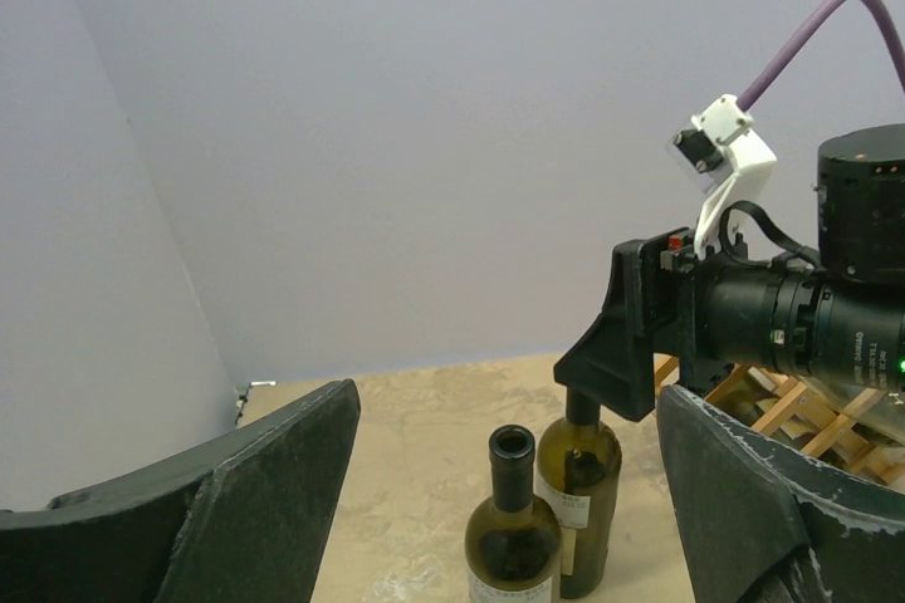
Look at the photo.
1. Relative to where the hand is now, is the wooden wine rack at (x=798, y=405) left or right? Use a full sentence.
In the photo, the wooden wine rack at (x=798, y=405) is found to the right of the gripper.
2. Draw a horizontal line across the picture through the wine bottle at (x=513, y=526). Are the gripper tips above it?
Yes.
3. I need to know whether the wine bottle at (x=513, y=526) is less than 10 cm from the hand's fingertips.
no
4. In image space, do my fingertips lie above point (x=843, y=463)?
Yes.
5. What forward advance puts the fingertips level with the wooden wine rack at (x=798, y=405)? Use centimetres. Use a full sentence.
To be level with the wooden wine rack at (x=798, y=405), the gripper must still advance 16.6 cm.
